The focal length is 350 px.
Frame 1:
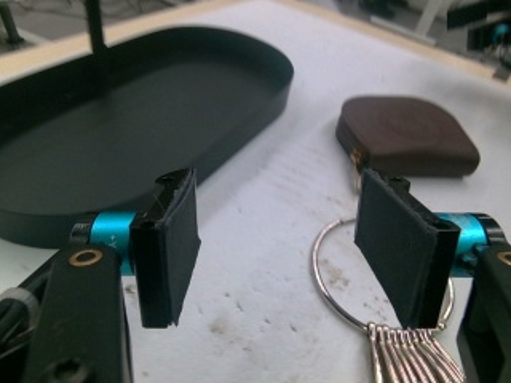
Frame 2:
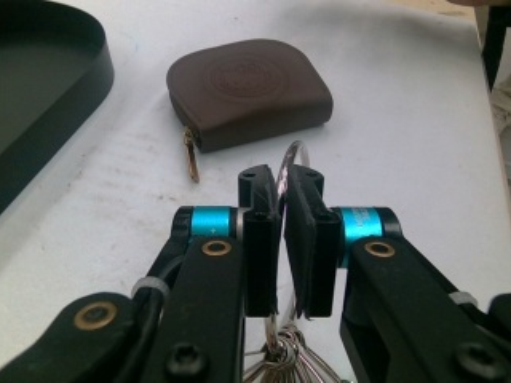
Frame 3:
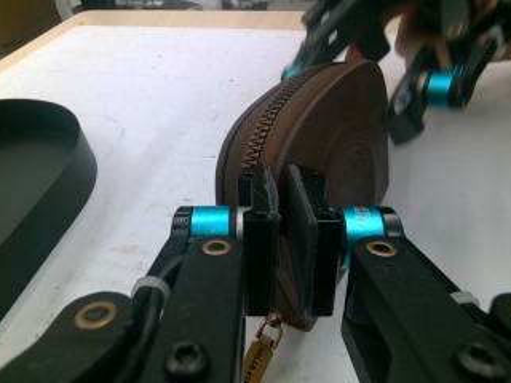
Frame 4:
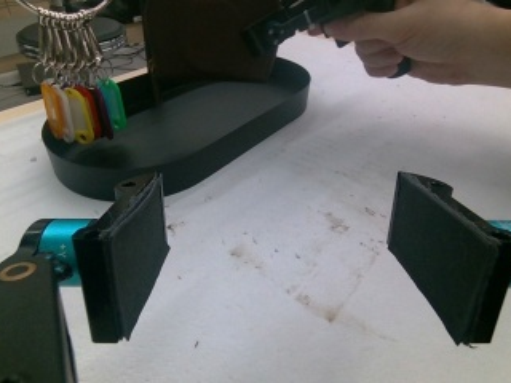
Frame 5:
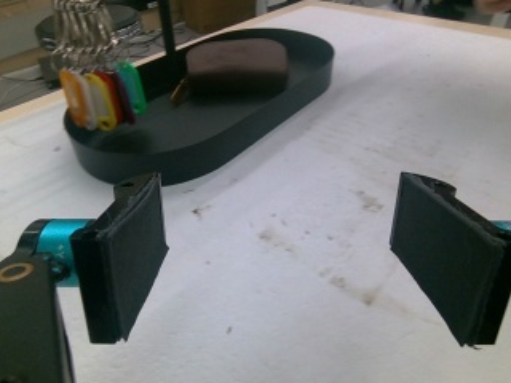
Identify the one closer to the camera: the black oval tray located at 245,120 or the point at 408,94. the black oval tray located at 245,120
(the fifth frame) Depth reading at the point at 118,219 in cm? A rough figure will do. 8 centimetres
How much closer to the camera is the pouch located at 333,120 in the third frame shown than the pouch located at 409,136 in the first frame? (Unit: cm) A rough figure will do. 16 centimetres
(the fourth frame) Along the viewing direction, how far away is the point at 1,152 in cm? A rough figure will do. 30 centimetres
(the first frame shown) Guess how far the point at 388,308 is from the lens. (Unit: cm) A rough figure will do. 20 centimetres
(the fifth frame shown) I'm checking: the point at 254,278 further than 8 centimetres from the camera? yes
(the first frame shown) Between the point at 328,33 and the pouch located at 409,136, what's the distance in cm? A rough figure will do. 29 centimetres
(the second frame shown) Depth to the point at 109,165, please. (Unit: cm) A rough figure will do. 22 centimetres
